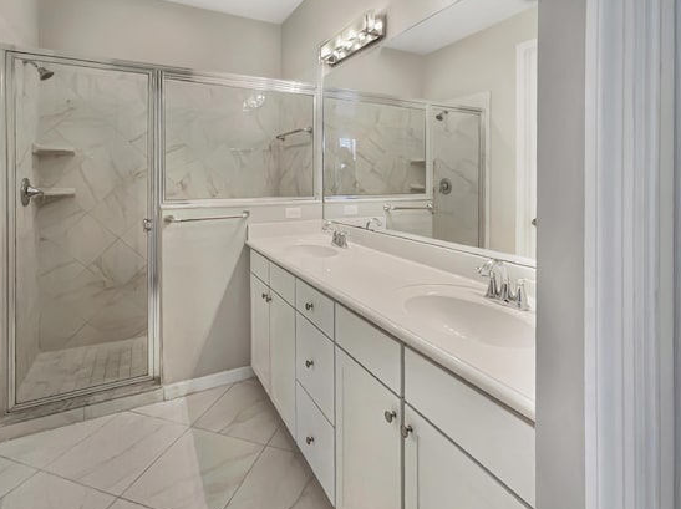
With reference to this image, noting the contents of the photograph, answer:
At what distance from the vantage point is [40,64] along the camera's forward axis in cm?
200

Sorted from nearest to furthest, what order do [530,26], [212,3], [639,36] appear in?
[639,36] < [530,26] < [212,3]

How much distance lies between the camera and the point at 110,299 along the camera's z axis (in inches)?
98.2

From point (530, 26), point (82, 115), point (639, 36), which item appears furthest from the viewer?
point (82, 115)

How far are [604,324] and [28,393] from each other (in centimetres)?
259

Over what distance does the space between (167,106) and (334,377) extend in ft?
5.99

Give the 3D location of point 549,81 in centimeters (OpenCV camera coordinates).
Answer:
(24, -20, 46)

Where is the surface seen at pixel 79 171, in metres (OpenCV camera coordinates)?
(-1.52, -0.49, 2.32)

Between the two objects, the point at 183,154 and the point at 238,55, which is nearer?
the point at 183,154

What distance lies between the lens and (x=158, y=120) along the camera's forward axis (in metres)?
2.24

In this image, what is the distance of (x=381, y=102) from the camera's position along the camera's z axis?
2.03 m

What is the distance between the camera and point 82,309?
2499 millimetres

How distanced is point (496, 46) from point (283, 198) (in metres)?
1.59

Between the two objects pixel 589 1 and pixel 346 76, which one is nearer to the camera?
pixel 589 1

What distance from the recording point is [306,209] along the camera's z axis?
2611mm

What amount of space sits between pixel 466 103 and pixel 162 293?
6.08 ft

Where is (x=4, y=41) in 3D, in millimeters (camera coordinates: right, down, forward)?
(-1603, -1017, 1894)

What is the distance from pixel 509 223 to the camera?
1303 mm

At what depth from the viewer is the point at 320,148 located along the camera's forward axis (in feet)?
8.62

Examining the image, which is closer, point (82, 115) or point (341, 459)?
point (341, 459)

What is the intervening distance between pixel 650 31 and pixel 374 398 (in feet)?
3.12

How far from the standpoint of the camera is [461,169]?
1.49m

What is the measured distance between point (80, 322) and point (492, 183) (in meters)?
2.52
